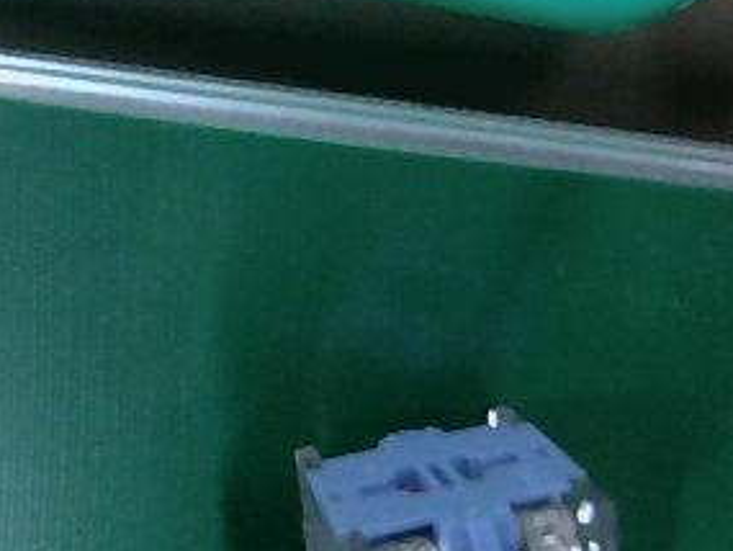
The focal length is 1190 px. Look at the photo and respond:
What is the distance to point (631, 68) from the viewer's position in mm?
212

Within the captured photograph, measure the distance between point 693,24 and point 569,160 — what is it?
3.02 inches

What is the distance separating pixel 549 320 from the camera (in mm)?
153

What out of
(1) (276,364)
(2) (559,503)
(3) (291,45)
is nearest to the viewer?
(2) (559,503)

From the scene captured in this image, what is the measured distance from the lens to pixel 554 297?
0.498ft

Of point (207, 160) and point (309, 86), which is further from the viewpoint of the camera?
point (309, 86)

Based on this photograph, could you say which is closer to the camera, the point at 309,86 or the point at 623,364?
the point at 623,364

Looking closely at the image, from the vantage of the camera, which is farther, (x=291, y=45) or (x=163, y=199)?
(x=291, y=45)

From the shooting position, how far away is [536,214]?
5.86 inches

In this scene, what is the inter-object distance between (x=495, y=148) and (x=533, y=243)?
0.043 feet

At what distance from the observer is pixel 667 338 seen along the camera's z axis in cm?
15.3

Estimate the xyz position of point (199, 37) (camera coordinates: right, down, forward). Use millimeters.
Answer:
(-30, -42, 211)

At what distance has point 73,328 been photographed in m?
0.154

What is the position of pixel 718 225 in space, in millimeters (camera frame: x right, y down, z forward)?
(44, -6, 149)

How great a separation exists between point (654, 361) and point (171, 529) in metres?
0.068

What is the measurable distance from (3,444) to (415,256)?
6.1 centimetres

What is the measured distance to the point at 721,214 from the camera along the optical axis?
0.148 m

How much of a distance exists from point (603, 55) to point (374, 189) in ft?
0.263

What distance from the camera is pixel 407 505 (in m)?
0.137

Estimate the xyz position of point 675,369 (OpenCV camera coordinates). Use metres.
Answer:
(0.040, 0.012, 0.154)

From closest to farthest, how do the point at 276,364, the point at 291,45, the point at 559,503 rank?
the point at 559,503
the point at 276,364
the point at 291,45

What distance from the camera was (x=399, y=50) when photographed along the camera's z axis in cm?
21.1

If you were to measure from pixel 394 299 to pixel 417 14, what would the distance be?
74 mm
